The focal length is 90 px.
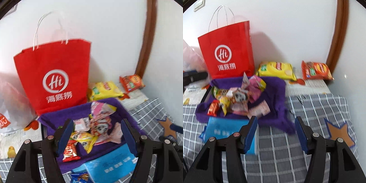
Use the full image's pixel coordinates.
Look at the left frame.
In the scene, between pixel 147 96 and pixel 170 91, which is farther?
pixel 147 96

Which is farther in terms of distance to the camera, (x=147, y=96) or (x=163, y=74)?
(x=147, y=96)

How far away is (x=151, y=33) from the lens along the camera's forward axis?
0.39 metres

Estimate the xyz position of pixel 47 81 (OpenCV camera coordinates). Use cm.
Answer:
(-13.7, -3.3, 24.3)

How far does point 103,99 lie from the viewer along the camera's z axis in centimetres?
38.1

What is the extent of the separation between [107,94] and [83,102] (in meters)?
0.13

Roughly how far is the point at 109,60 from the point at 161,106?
0.45m

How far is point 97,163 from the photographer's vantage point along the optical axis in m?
0.16

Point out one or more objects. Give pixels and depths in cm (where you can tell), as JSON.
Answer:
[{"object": "purple cloth", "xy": [77, 111], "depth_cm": 34.2}, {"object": "white plastic bag", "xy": [1, 104]}, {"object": "red paper bag", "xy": [55, 78], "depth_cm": 25.1}, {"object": "red packet", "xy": [70, 151], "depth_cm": 20.4}]

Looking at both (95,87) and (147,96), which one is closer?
(95,87)

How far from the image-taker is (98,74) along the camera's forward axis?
1.595ft

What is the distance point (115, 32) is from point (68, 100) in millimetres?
407

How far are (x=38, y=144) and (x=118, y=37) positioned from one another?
0.52 metres

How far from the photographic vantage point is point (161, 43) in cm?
36.3

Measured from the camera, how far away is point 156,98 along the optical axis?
1.509 ft

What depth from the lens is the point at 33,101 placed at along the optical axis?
0.846ft

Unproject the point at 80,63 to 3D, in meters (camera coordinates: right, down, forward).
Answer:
(-0.034, -0.086, 0.252)

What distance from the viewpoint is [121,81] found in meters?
0.53
